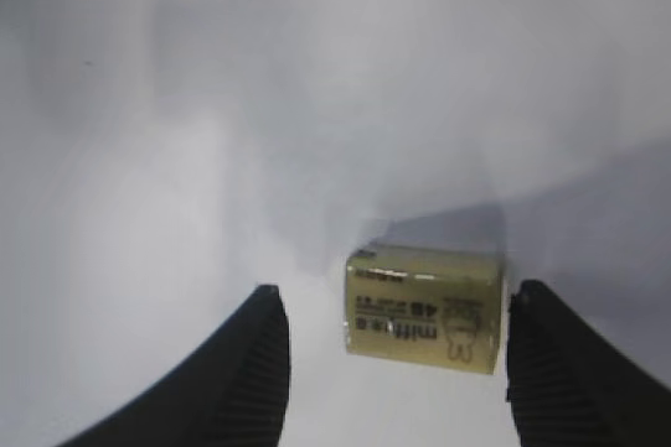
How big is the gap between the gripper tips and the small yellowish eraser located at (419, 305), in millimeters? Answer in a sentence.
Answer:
The straight-line distance between the gripper tips and the small yellowish eraser located at (419, 305) is 12 millimeters.
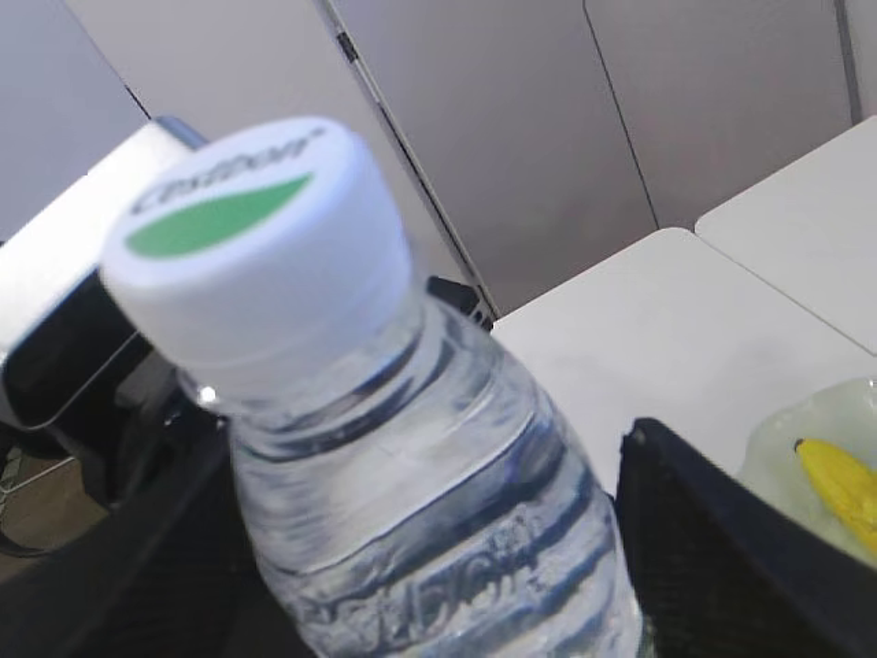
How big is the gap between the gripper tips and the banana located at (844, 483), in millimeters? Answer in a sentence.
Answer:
The straight-line distance between the gripper tips and the banana located at (844, 483) is 395 millimeters.
